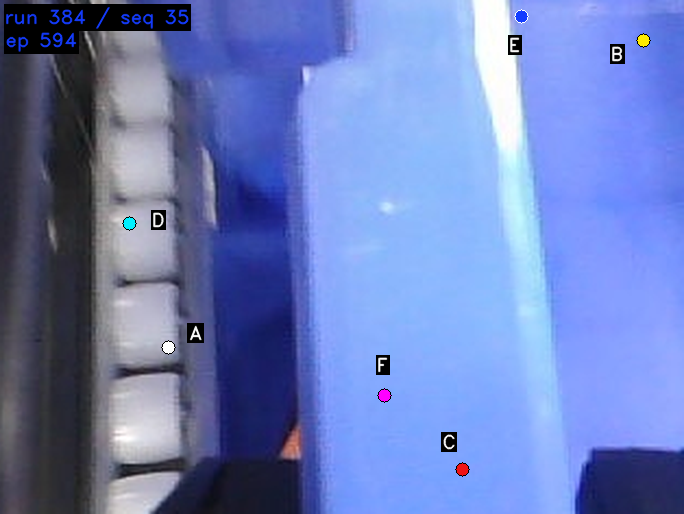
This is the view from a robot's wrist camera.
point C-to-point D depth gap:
0.350 m
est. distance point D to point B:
0.223 m
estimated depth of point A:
0.408 m
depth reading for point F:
0.087 m
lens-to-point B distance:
0.298 m
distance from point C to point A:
0.331 m
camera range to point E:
0.307 m
